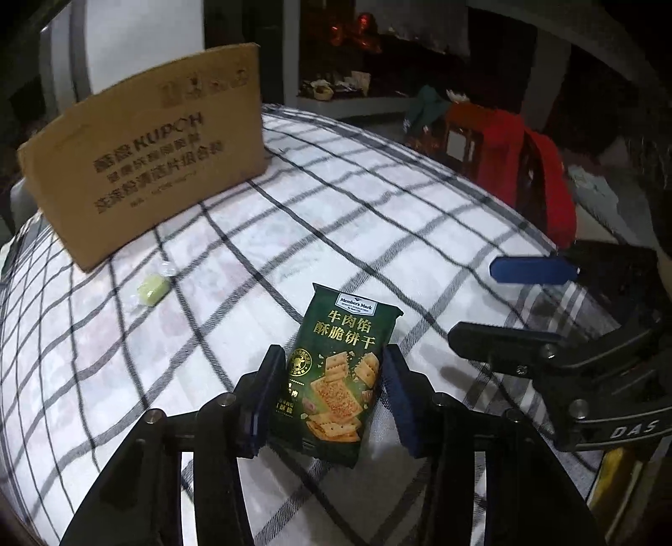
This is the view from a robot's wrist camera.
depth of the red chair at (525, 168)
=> 41.0 centimetres.
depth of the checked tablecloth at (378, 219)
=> 21.9 centimetres.
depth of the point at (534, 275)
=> 12.2 centimetres.
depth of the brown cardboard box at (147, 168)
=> 16.3 centimetres.
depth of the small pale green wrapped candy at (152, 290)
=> 15.3 centimetres.
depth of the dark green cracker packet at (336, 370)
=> 11.1 centimetres.
